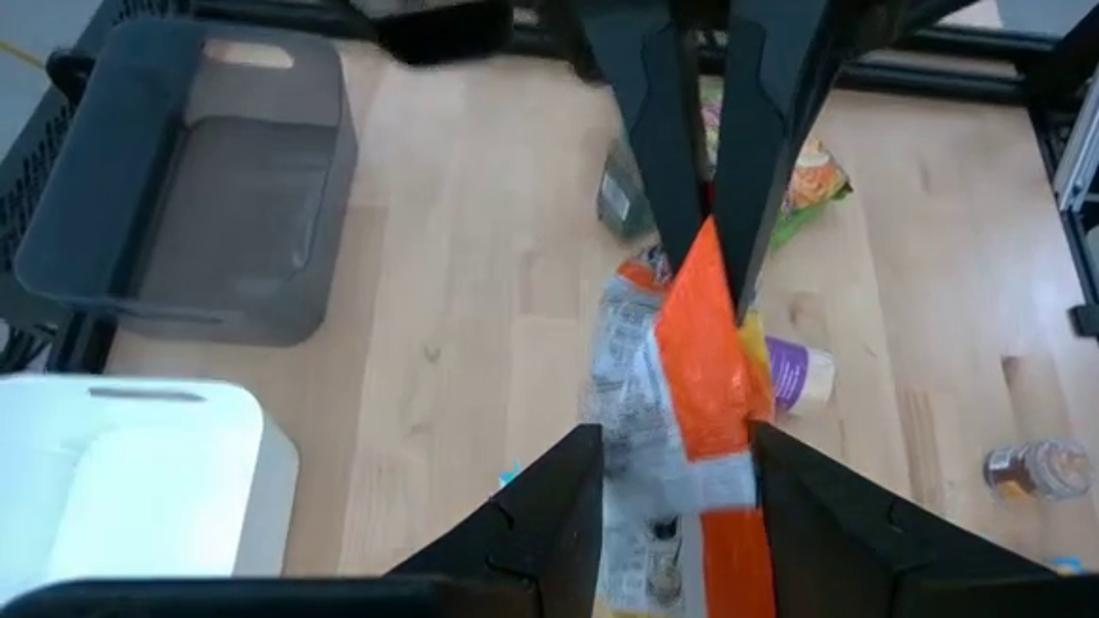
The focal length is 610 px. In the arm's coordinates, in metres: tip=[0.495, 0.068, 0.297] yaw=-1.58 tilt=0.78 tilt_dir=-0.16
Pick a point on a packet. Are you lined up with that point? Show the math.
Packet: pixel (709, 367)
Spot straight below the gripper: (665, 442)
Offset right in the image ≈ 0.006 m
Offset up in the image ≈ 0.011 m
Image right, in the arm's axes = (cos(yaw), sin(yaw)) = (cos(-1.58), sin(-1.58)) = (-0.009, -1.000)
Image up, in the arm's axes = (-sin(yaw), cos(yaw)) = (1.000, -0.009)
Move = offset right · image right + offset up · image up = 0.006 · (-0.009, -1.000) + 0.011 · (1.000, -0.009) = (0.011, -0.006) m
Target = tip + move = (0.495, 0.068) + (0.011, -0.006) = (0.506, 0.062) m
Distance to move = √(0.011² + (-0.006)²) = 0.013 m
Lined up (within 0.02 m)? 0.013 < 0.02, so yes
